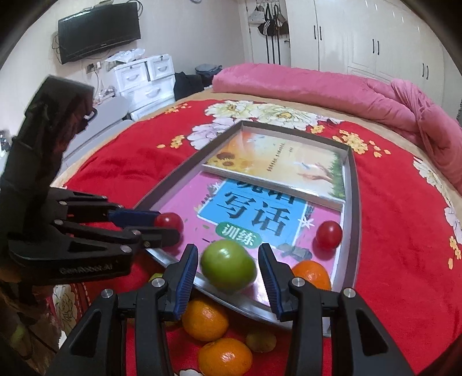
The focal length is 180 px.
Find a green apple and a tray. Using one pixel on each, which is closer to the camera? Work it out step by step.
Green apple: pixel (227, 265), depth ≈ 11.3 cm
Tray: pixel (350, 202), depth ≈ 18.3 cm
Compare the depths: 11.3 < 18.3
Answer: green apple
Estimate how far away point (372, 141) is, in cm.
28.4
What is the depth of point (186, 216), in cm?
20.4
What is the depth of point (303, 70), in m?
0.605
